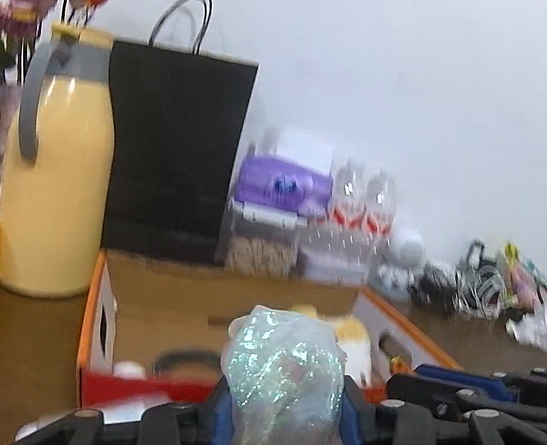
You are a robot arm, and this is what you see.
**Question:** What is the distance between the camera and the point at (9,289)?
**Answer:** about 449 mm

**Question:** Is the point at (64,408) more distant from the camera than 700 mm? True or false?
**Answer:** false

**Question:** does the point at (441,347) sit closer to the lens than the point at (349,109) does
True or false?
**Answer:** true

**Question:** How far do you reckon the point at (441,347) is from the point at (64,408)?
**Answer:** about 532 mm

